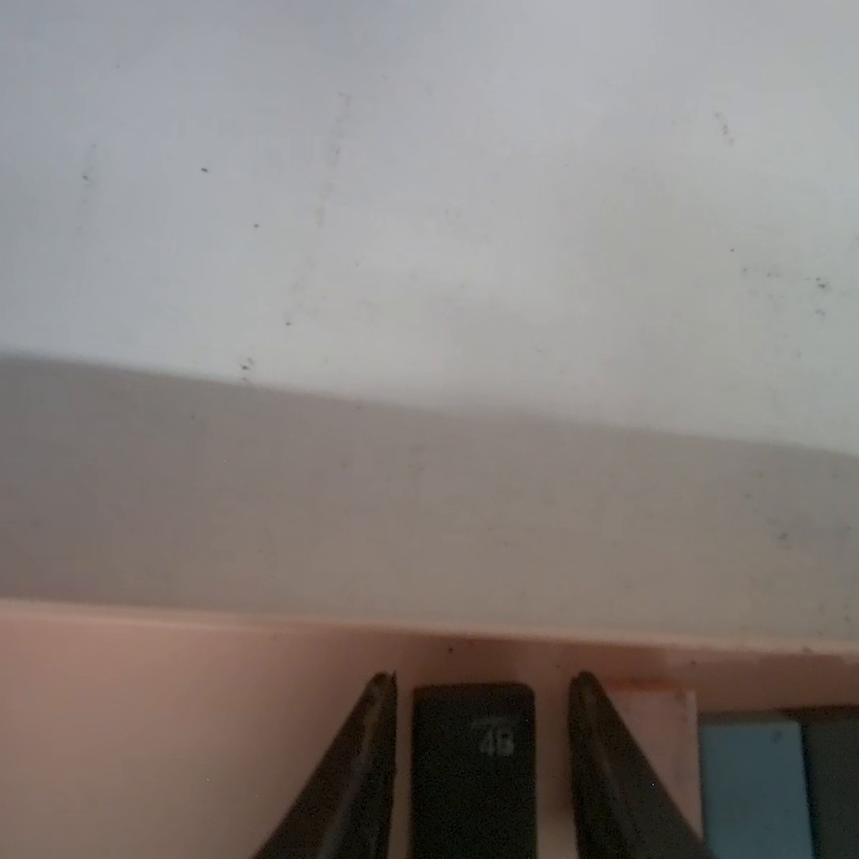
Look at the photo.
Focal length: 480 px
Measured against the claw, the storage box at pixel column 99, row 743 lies left.
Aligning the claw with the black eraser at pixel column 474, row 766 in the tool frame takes 0.2 centimeters to the left and 0.4 centimeters down.
